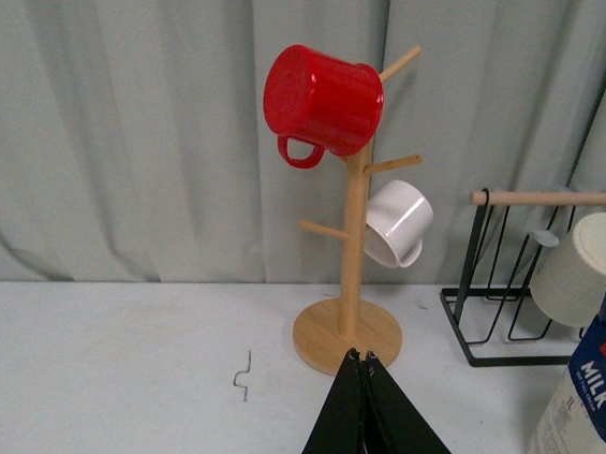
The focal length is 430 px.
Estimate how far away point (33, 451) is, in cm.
37.3
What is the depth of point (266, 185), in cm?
47.4
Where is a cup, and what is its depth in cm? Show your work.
Location: (324, 101)
Edge pixels: (263, 95), (375, 129)
Apparent span = √((375 - 263)² + (129 - 95)²) = 117 px
Physical span ≈ 9.0 cm
Distance = focal length × physical span / apparent span = 430 × 9.0 / 117 = 33.1 cm
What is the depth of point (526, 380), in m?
0.455
